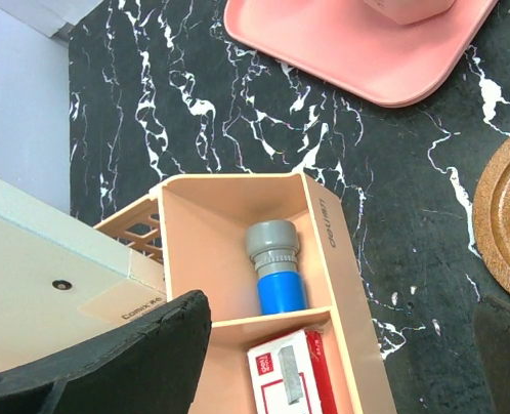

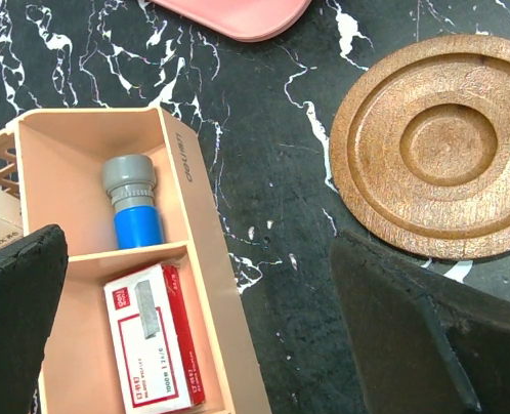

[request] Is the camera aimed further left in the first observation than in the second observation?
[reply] yes
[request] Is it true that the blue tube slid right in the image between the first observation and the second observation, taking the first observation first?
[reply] no
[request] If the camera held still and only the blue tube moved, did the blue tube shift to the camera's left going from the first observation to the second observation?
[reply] yes
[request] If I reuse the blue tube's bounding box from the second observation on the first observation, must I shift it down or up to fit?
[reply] down
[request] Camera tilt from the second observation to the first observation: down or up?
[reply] up
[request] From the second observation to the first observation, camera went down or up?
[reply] up
